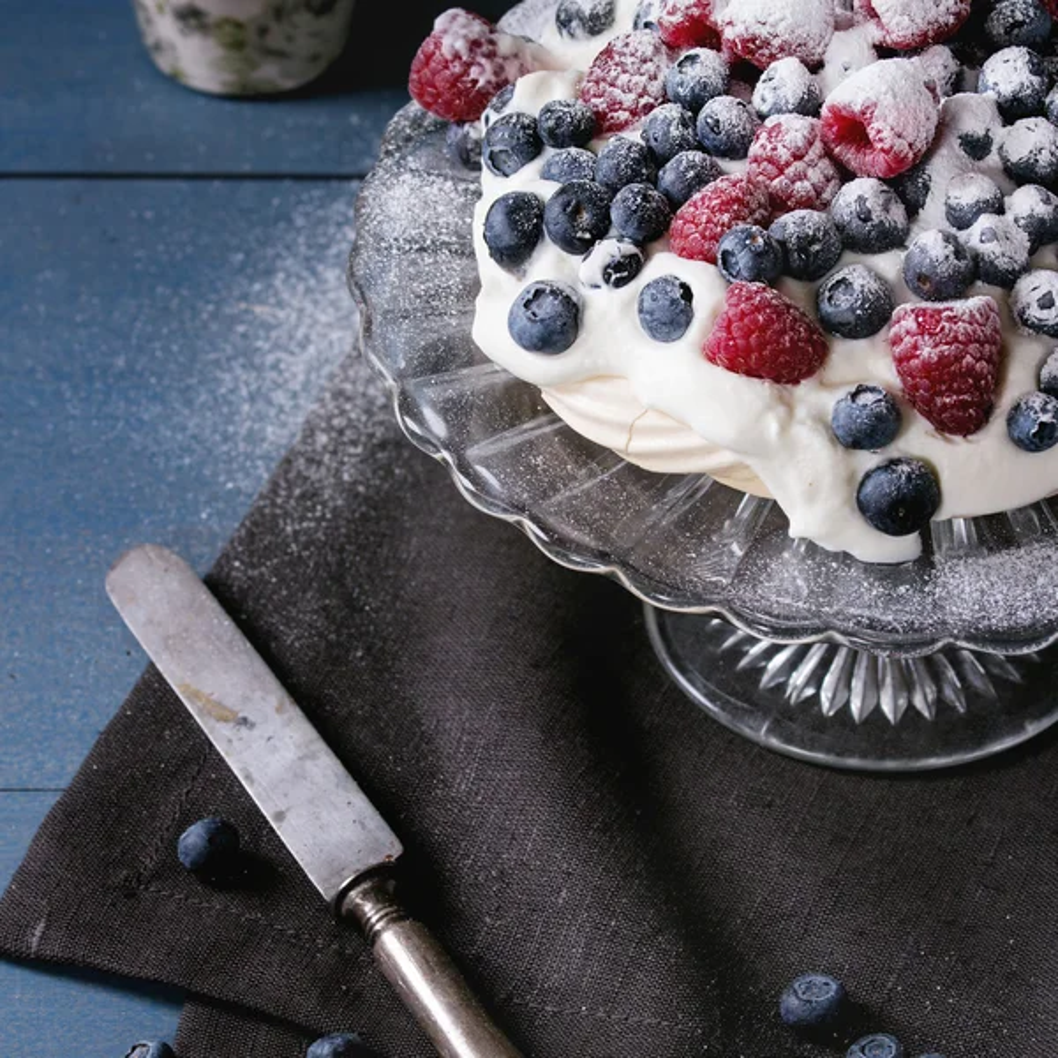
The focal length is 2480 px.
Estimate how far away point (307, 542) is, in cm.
58.0
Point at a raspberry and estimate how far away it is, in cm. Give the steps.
Location: (949, 360)
Edge pixels: (940, 302), (961, 436)
Apparent size = √((961 − 940)² + (436 − 302)²) = 136 px
True size ≈ 2.4 cm
Depth = focal length × true size ÷ apparent size = 2480 × 2.4 ÷ 136 = 43.8 cm
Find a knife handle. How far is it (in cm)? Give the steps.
Location: (424, 974)
Edge pixels: (355, 884), (487, 1057)
Apparent size = √((487 − 355)² + (1057 − 884)²) = 218 px
True size ≈ 4.2 cm
Depth = focal length × true size ÷ apparent size = 2480 × 4.2 ÷ 218 = 47.8 cm
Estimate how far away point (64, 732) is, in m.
0.55
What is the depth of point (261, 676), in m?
0.54
